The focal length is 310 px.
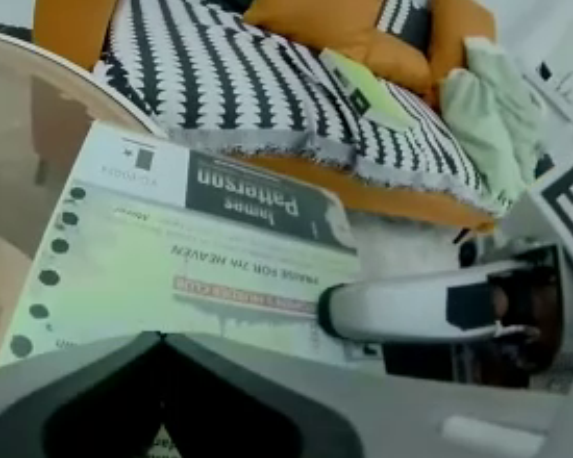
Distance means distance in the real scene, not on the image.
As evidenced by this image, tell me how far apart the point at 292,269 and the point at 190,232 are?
53 mm

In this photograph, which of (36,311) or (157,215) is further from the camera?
(157,215)

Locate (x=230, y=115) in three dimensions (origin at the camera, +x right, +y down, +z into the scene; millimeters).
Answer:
(-82, -181, 481)

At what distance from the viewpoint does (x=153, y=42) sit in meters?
0.435

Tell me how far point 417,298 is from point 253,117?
431 mm

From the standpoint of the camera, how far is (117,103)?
0.698ft

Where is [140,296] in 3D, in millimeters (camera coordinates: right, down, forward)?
(-58, 30, 121)

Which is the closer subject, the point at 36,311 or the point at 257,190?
the point at 36,311

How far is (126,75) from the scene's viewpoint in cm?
37.1

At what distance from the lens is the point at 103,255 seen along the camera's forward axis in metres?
0.116

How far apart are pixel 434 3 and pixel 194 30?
1043 millimetres

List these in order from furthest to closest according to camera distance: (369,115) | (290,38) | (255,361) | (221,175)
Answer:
(290,38) → (369,115) → (221,175) → (255,361)

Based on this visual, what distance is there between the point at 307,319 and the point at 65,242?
11.3 cm

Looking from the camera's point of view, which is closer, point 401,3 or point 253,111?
point 253,111

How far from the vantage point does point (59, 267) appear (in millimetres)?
105

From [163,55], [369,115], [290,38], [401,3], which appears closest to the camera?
[163,55]

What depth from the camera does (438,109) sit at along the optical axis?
111.4cm

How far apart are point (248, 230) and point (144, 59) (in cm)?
40.6

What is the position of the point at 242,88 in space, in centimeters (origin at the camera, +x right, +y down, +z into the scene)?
(-6.3, -23.6, 50.1)

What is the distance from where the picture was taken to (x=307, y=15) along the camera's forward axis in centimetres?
72.1

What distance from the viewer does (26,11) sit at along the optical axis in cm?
60.9

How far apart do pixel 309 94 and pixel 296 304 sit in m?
0.540

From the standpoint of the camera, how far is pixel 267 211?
0.550 feet
